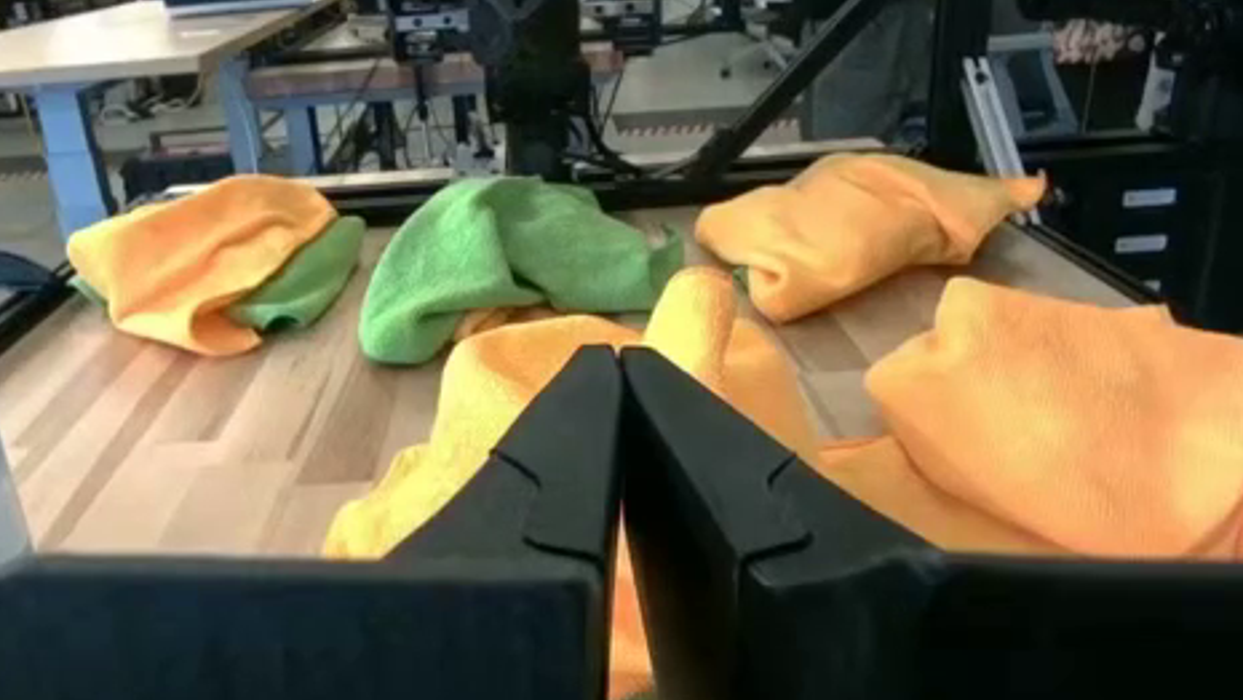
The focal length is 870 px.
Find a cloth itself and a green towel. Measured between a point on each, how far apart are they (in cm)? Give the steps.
Cloth itself: at (875, 215), depth ~ 56.2 cm
Green towel: at (506, 244), depth ~ 56.4 cm
Gap across the image ~ 24.0 cm
Depth gap = 56.4 - 56.2 = 0.2 cm
Distance = sqrt(gap across the image**2 + depth gap**2) = sqrt(24.0**2 + 0.2**2) = 24.0 cm
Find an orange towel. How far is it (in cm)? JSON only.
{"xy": [506, 362], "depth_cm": 27.3}
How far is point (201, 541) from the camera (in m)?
0.378
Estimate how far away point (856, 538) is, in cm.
6.1
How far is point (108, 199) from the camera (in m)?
1.749
